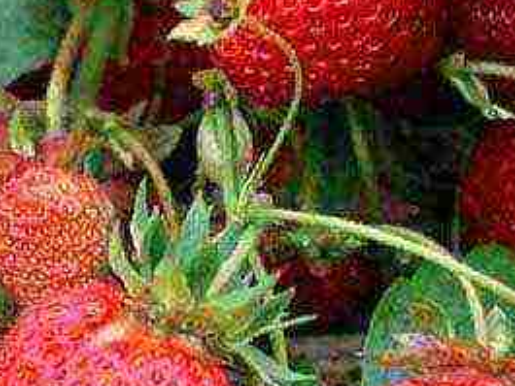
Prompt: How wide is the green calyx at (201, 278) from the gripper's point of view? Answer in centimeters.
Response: 2.4 cm

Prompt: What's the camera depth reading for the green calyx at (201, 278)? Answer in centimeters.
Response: 39.7 cm

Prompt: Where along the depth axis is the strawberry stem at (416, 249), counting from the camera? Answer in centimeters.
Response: 39.1 cm

